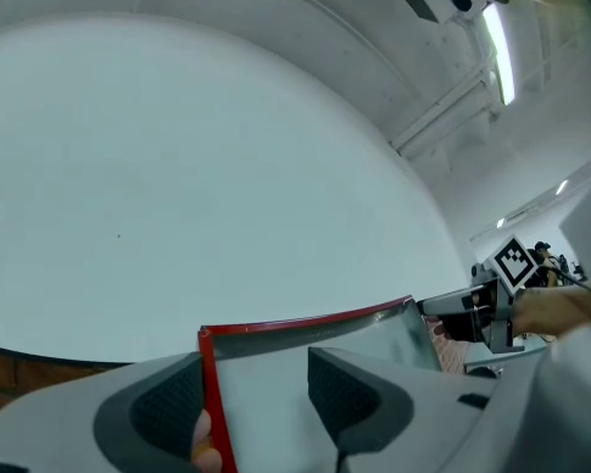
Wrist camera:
(1) I'd like the distance from the camera to the lid at pixel (356, 324). Measure in centimeters. Digits only.
Solution: 21.0
(2) Find the real distance, not the image one, between the lid at pixel (356, 324) and the spot at (304, 283). Measure in centimeters. Digits only.
Solution: 8.3
(3) Is it the case that the spot at (184, 213) is closer to the camera than the spot at (134, 349)? Reply YES or NO.
Solution: NO
(4) Camera distance of the spot at (304, 283) (centimeters)? Digits only.
Solution: 23.0
(5) Need the camera-distance difference: the spot at (195, 126) minus the spot at (98, 177). Measure in centimeters. Digits only.
Solution: 12.3
(6) Depth to the spot at (265, 278), please. Measure in centimeters. Digits only.
Solution: 19.8
